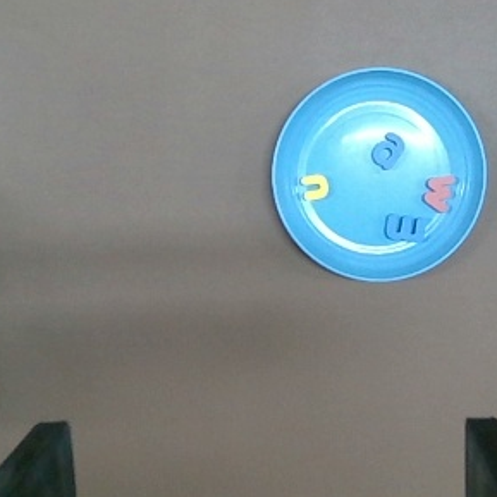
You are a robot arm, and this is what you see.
**Along the viewing direction, how far away is the blue plate at <377, 159>? Measure in meters. Answer in JSON.**
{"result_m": 0.630}

**Determine the physical width of the blue plate at <377, 159>. Measure in meters. Answer in JSON.**
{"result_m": 0.197}

